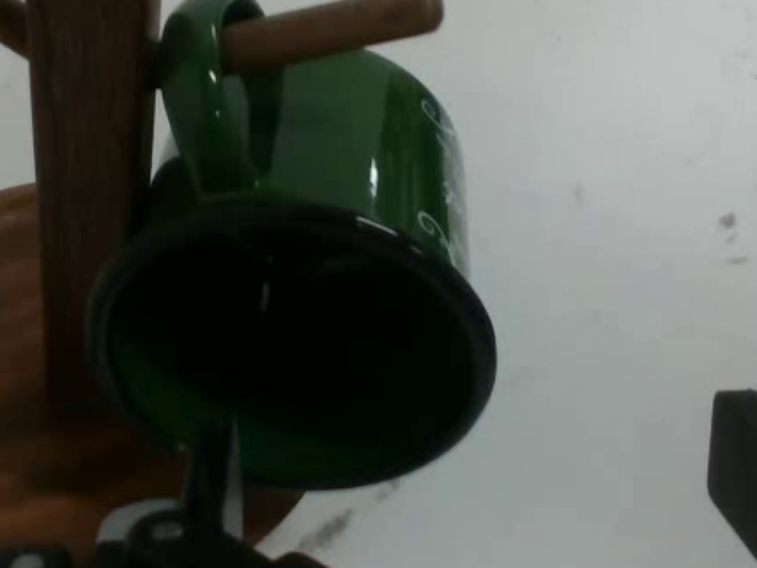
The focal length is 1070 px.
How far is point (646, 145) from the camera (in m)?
0.454
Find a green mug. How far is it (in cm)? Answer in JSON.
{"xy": [294, 294], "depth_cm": 29.0}
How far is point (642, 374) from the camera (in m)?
0.381
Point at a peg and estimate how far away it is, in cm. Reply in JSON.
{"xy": [329, 23], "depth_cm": 20.1}
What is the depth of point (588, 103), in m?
0.463
